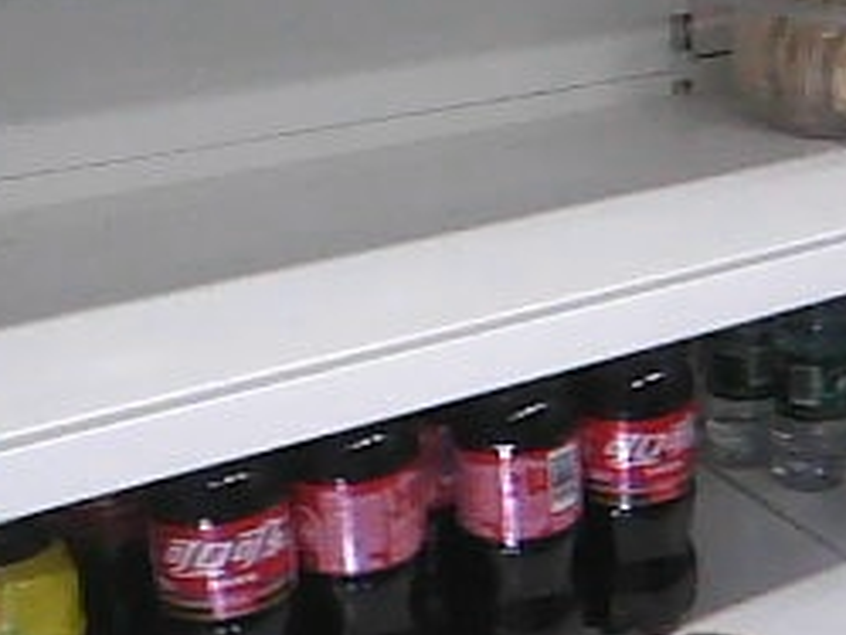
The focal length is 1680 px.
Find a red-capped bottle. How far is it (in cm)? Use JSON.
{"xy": [219, 521], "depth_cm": 90.7}
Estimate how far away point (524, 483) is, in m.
0.979
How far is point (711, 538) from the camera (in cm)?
120.1
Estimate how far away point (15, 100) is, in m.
0.980
